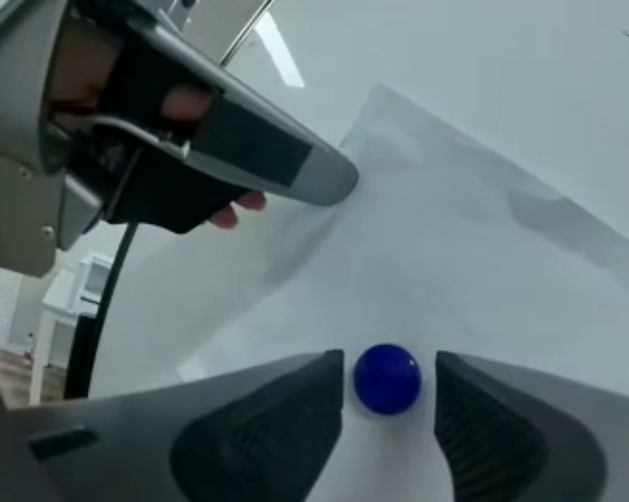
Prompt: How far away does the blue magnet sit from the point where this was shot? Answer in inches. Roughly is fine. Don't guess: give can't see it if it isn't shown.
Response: 5

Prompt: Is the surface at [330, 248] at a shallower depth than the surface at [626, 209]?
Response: No

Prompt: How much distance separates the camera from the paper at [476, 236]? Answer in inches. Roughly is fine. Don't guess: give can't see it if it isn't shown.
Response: 4

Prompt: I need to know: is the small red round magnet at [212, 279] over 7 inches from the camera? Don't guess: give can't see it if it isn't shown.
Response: can't see it

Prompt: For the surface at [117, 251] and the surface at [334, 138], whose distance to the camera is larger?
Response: surface at [117, 251]

